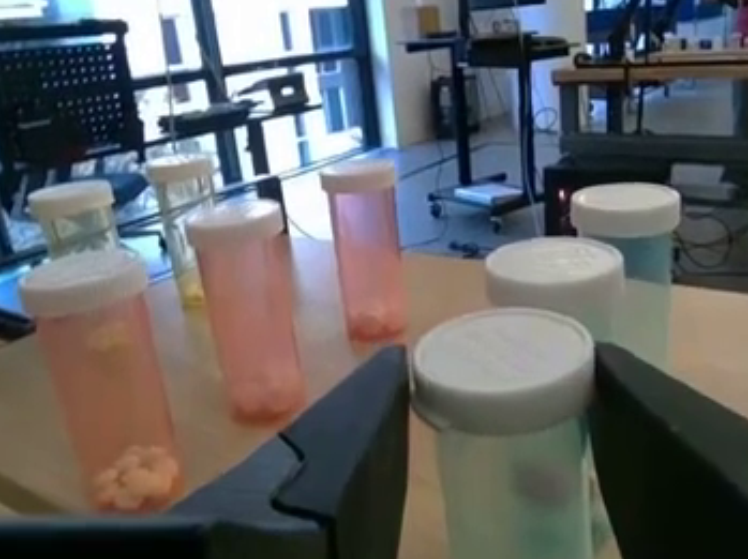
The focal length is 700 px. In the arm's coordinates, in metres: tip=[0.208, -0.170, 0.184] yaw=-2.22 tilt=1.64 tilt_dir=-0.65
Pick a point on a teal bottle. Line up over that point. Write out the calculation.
Teal bottle: pixel (506, 382)
Where the gripper would land: (510, 370)
Offset right in the image ~ -0.001 m
Offset up in the image ~ -0.013 m
Image right, in the arm's axes = (cos(yaw), sin(yaw)) = (cos(-2.22), sin(-2.22)) = (-0.605, -0.797)
Image up, in the arm's axes = (-sin(yaw), cos(yaw)) = (0.797, -0.605)
Move = offset right * image right + offset up * image up = -0.001 * (-0.605, -0.797) + (-0.013) * (0.797, -0.605) = (-0.010, 0.009) m
Goal = tip + move = (0.208, -0.170) + (-0.010, 0.009) = (0.198, -0.161) m
Length of the move = sqrt((-0.010)**2 + 0.009**2) = 0.013 m
Lined up to begin with (within 0.02 m)? 0.013 < 0.02, so yes
